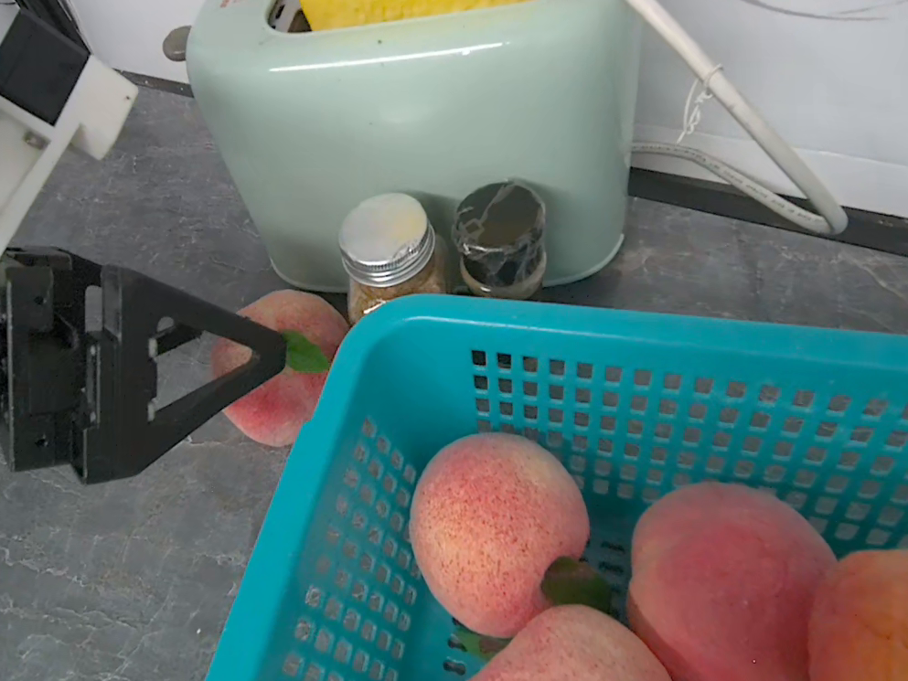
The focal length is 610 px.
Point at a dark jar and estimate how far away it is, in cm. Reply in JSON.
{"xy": [502, 237], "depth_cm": 26.6}
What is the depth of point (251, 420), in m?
0.312
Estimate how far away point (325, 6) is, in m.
0.279
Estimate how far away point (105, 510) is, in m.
0.361
